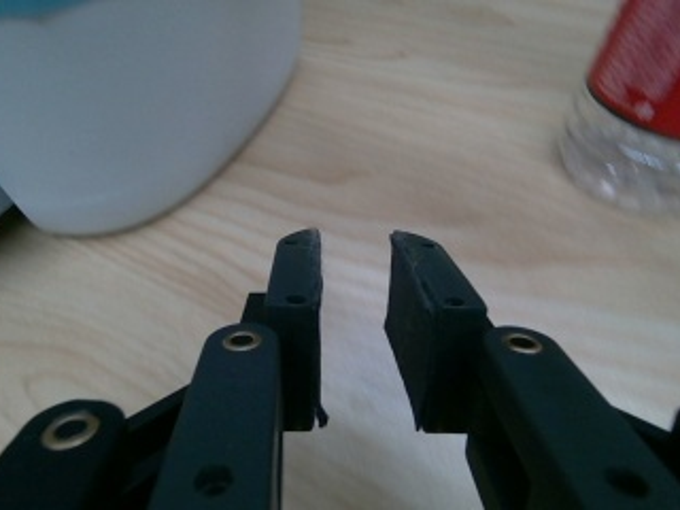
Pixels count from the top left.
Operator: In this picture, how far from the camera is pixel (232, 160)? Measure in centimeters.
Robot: 19.7
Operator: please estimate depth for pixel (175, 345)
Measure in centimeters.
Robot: 14.4
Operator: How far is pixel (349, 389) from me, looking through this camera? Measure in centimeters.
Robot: 13.8
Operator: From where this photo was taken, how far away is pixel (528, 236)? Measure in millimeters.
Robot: 176
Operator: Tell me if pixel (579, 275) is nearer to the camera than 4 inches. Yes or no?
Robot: No.
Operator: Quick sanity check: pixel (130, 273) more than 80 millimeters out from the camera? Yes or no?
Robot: Yes.
